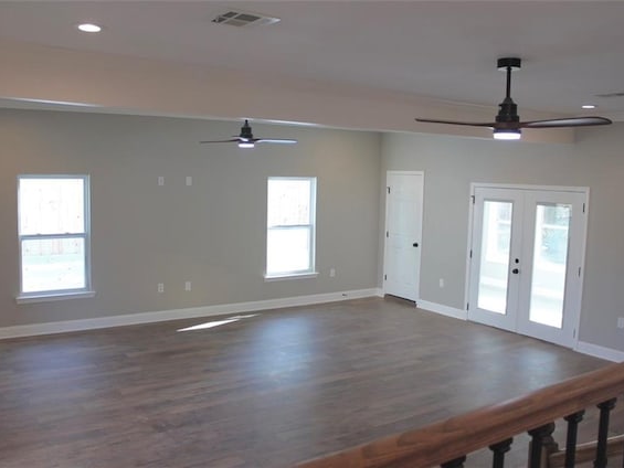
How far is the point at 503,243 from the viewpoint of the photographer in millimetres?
7849

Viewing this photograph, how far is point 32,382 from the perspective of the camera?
559 cm

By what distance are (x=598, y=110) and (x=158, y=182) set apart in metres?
5.49

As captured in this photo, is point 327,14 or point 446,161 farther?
point 446,161

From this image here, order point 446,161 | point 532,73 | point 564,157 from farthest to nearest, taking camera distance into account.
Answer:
point 446,161
point 564,157
point 532,73

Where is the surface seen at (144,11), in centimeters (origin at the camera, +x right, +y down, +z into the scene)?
(-84, -111, 286)

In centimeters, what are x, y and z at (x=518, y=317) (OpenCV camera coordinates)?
(279, 113, 770)

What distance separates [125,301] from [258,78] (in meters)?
4.33

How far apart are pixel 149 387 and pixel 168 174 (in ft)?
10.8

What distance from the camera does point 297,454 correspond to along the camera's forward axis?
4.30 meters

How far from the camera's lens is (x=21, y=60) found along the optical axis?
3.75 meters

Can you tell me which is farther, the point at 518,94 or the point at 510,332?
the point at 510,332

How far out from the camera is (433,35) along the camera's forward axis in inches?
125

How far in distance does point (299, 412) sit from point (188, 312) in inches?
142

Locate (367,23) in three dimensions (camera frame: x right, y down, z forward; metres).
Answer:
(0.29, -1.09, 2.97)

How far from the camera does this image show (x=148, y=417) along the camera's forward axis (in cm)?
487

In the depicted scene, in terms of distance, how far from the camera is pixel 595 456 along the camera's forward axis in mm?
1584

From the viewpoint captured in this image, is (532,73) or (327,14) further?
(532,73)

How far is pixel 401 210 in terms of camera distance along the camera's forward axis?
942 cm

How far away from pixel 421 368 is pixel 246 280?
3317 mm

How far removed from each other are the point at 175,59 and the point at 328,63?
109cm

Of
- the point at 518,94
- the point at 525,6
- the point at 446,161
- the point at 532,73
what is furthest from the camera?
the point at 446,161

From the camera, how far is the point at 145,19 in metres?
3.02
